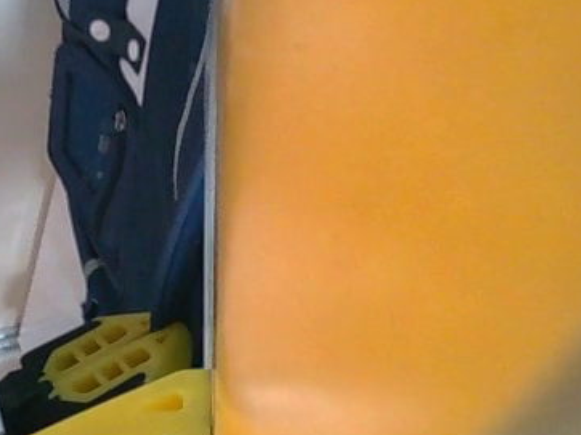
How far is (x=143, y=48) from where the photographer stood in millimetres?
371

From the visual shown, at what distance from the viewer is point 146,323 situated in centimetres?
28.3

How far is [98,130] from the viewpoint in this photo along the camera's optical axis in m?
0.451

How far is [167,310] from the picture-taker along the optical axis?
0.918ft

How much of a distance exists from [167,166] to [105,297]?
6.53 inches

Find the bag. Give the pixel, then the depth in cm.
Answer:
(125,32), 39.2 cm

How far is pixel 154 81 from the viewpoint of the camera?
363mm

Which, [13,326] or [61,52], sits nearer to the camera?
[61,52]

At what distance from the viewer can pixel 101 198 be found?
467 millimetres

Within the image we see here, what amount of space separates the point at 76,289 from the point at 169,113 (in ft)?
1.394

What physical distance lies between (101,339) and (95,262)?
0.233 m

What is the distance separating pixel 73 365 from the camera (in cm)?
26.7

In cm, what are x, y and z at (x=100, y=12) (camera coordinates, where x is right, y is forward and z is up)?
(-13.3, 42.0, 14.4)

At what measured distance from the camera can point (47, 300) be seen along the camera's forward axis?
80.9cm

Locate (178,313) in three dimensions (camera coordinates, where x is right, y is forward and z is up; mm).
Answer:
(-51, 284, -43)

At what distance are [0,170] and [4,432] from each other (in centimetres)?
55.0
